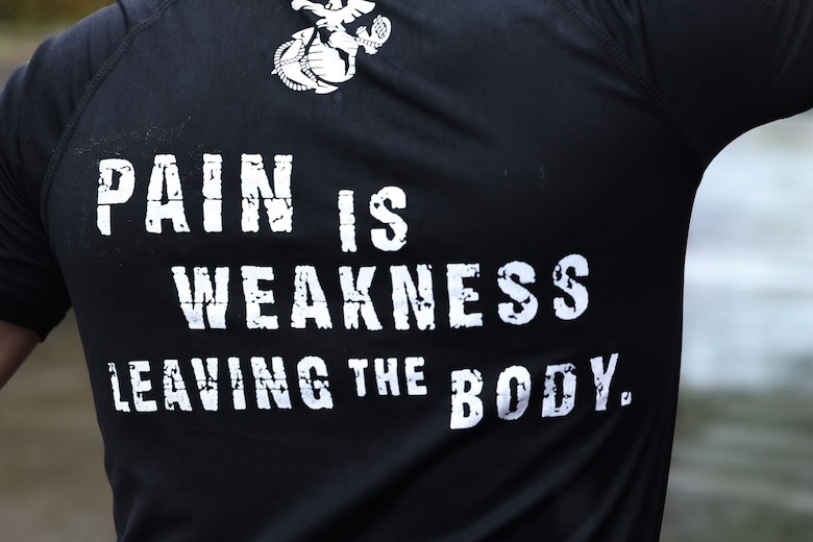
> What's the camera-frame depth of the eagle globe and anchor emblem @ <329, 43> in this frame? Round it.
125 centimetres
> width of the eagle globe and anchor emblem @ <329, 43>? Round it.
8 centimetres
